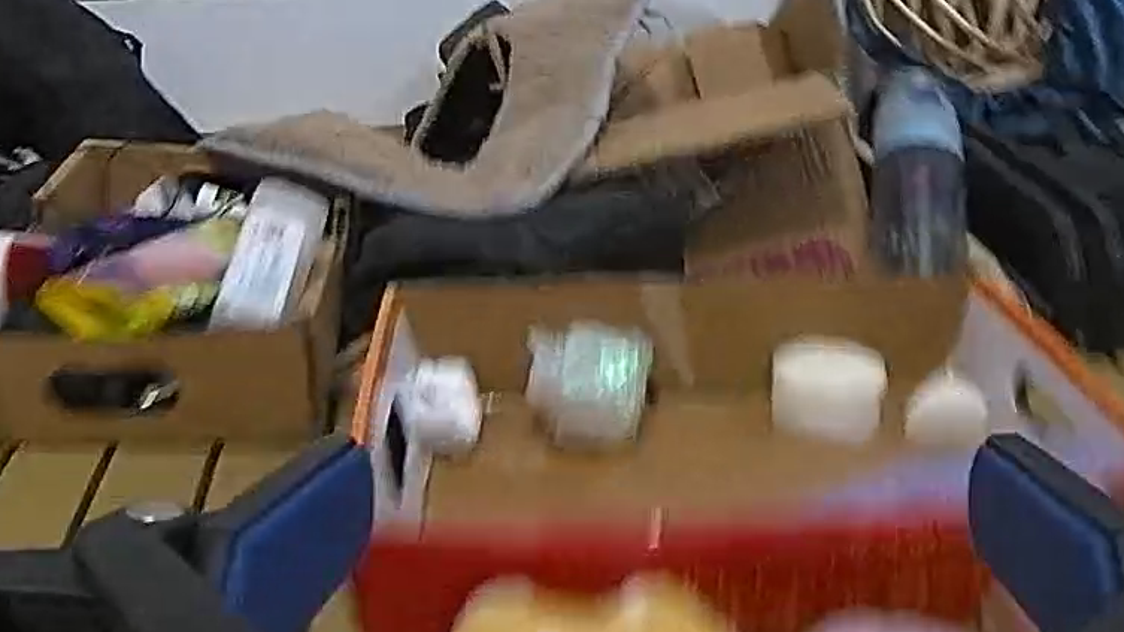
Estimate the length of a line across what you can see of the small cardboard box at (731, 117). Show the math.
Physical size ≈ 17.2 cm
Endpoints: (600, 134), (849, 103)
Size in pixels = √((849 - 600)² + (134 - 103)²) = 251 px
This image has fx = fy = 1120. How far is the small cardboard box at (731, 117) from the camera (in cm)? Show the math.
Depth = focal length × physical size / size in pixels = 1120 × 17.2 / 251 = 76.7 cm
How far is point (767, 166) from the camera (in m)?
0.81
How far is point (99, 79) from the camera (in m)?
0.84
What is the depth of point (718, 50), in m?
1.06
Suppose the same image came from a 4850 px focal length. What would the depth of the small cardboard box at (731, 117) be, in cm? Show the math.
Depth = focal length × physical size / size in pixels = 4850 × 17.2 / 251 = 332.4 cm
